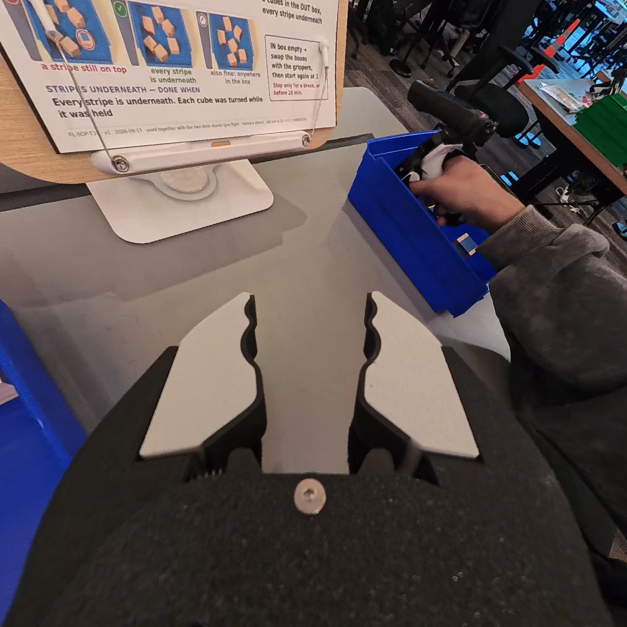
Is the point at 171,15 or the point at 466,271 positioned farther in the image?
the point at 466,271

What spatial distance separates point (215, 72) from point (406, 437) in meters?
0.311

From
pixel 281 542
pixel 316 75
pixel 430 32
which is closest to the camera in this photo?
pixel 281 542

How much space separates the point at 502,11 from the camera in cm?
138.9

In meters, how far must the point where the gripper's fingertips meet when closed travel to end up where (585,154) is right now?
1.730

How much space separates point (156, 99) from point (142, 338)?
220 mm

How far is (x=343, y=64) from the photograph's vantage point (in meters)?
0.305

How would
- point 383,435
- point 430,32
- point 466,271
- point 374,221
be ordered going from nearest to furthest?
point 383,435, point 466,271, point 374,221, point 430,32

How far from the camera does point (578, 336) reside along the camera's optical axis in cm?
30.3

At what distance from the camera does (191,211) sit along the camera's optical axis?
36.3cm

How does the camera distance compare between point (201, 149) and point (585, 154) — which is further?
point (585, 154)

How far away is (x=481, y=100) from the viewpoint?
5.354ft

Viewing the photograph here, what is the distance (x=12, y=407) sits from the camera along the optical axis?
22.8cm

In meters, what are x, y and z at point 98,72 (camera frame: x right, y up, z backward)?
(-0.153, 0.172, -0.187)

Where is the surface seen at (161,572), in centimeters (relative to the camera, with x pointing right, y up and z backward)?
(-2.3, -4.0, -4.0)

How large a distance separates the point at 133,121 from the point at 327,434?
34.9 centimetres

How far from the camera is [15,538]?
0.199m

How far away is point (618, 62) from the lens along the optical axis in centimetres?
315.1

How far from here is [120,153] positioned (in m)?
0.206

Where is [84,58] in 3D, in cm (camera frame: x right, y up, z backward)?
(-15.7, 17.5, -18.1)

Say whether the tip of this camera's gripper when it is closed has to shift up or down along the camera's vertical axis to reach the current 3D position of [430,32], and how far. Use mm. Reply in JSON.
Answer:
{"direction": "up", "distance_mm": 3078}

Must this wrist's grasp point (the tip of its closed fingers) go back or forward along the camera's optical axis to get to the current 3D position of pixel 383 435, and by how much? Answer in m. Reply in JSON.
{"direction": "back", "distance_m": 0.076}

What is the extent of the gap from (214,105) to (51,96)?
0.115 m

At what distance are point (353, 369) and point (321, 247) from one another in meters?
0.197

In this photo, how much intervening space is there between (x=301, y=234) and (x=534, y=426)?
44.9 cm

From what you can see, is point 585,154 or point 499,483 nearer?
point 499,483

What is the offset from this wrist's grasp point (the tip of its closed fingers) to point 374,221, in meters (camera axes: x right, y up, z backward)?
(0.107, 0.151, -0.315)
